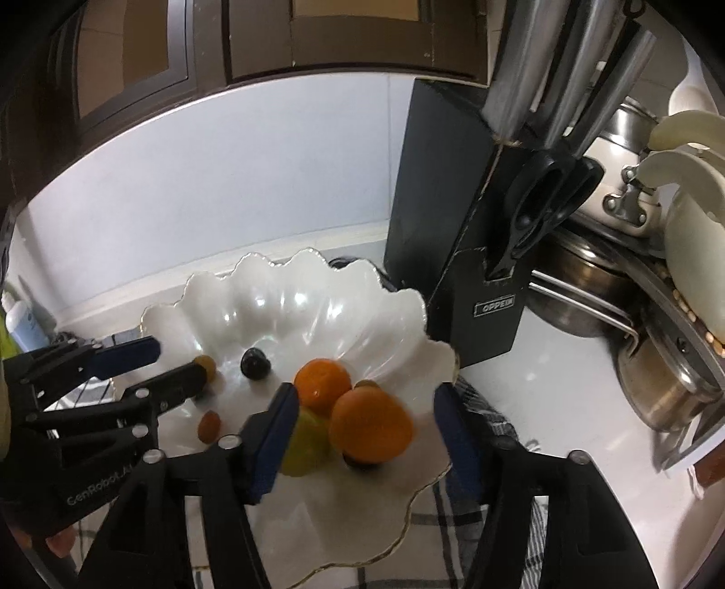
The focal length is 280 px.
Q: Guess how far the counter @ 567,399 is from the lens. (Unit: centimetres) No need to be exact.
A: The depth is 21 centimetres.
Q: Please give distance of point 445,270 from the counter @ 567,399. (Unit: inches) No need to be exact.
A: Roughly 7 inches in a straight line.
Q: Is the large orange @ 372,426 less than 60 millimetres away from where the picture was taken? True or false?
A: false
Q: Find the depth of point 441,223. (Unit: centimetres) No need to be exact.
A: I'd say 18 centimetres.
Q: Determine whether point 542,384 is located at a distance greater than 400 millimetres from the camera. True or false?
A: false
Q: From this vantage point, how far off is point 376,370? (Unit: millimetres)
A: Depth: 224 millimetres.
